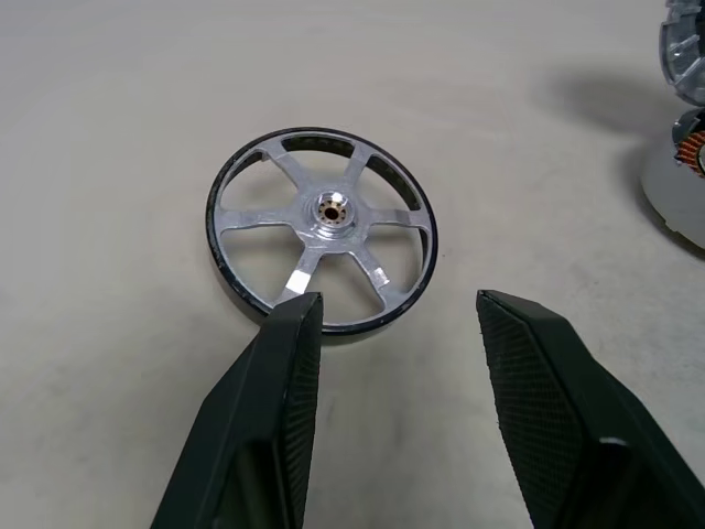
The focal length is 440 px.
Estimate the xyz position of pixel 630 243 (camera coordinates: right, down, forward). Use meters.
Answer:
(0.118, -0.011, 0.180)

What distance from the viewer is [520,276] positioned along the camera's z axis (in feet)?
0.545

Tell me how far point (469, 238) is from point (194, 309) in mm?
109

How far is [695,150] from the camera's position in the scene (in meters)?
0.174

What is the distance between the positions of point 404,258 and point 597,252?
81 millimetres

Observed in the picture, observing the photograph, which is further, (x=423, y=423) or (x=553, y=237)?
(x=553, y=237)

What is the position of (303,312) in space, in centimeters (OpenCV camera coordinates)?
(-0.9, 0.9, 8.5)

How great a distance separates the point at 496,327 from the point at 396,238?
0.287 feet

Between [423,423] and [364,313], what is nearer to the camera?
[423,423]

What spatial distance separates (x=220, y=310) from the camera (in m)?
0.147

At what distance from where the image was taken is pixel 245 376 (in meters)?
0.068

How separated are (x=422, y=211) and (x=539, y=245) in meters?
0.055

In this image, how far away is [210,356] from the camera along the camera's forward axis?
0.447 ft

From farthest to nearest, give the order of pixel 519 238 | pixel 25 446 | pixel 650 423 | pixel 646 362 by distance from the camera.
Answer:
1. pixel 519 238
2. pixel 646 362
3. pixel 25 446
4. pixel 650 423

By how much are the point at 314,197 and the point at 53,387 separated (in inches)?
3.89

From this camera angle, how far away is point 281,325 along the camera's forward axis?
3.08 inches

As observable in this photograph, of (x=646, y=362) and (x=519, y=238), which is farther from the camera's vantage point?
(x=519, y=238)

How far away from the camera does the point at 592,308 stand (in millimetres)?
158

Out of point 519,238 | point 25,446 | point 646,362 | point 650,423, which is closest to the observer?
point 650,423

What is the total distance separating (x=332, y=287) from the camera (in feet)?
0.521

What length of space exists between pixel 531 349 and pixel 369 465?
6.6 centimetres

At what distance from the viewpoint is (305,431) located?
75mm

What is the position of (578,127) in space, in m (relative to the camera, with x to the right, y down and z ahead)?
(0.123, -0.076, 0.230)
